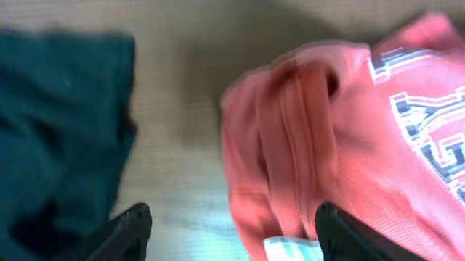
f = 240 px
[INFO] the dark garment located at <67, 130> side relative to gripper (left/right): Left.
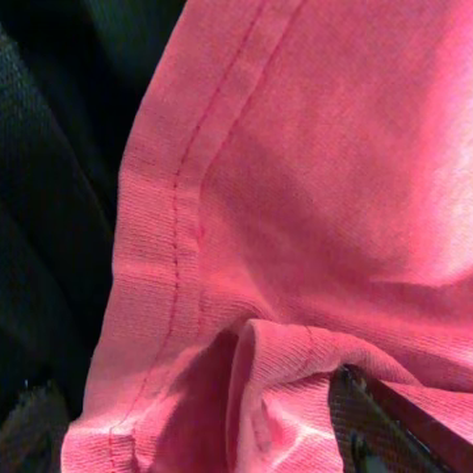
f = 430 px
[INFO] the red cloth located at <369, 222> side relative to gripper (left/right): Right.
